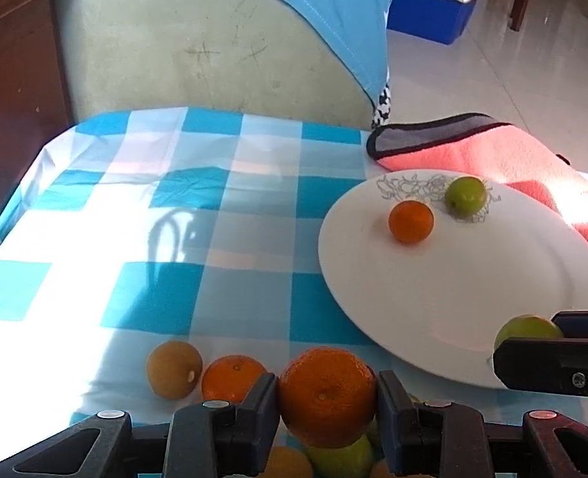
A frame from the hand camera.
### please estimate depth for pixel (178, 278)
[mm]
Looks like 298 mm.

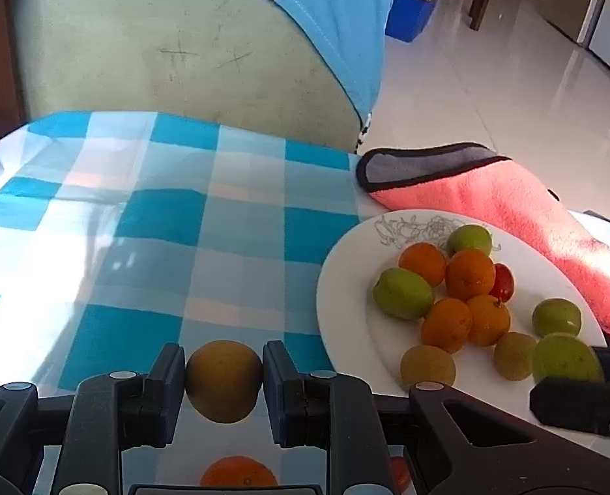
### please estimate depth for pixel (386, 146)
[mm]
Looks like 1098 mm.

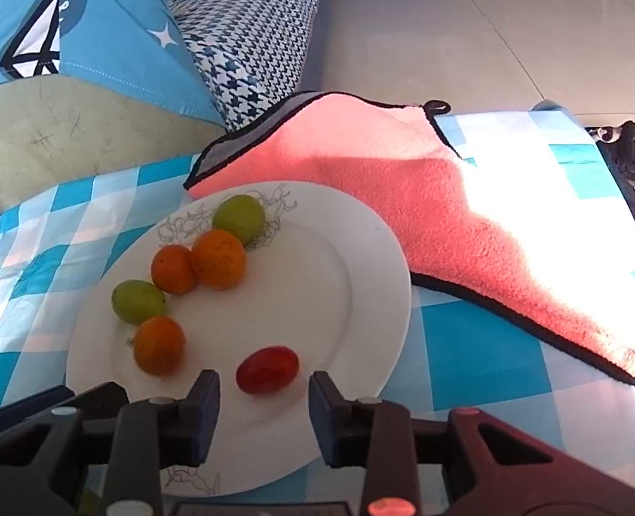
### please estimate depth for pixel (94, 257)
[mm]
Looks like 332 mm.

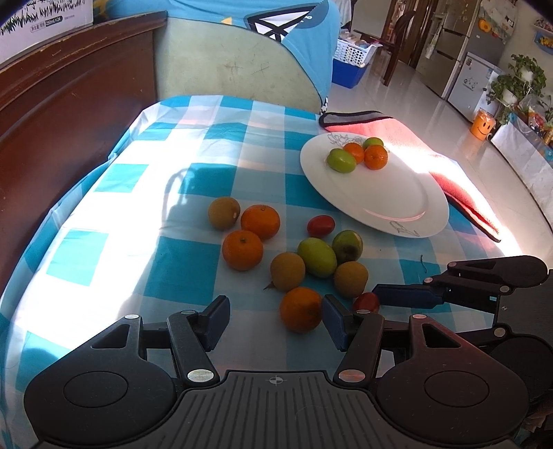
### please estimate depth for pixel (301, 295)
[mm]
Looks like 171 mm.

